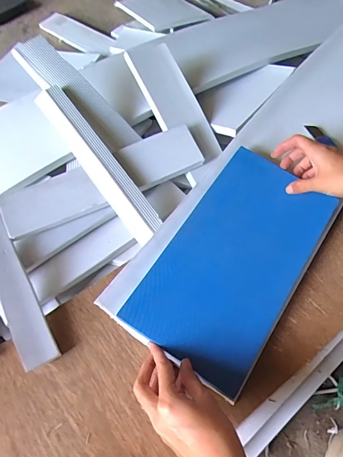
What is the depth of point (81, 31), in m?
0.800
